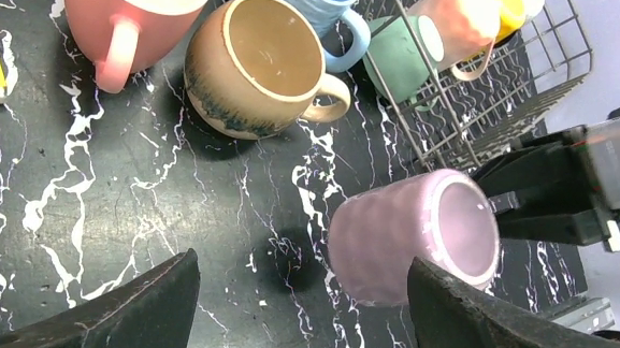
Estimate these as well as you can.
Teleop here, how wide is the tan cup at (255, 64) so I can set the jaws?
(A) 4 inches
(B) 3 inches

A

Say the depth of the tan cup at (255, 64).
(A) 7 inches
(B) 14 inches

B

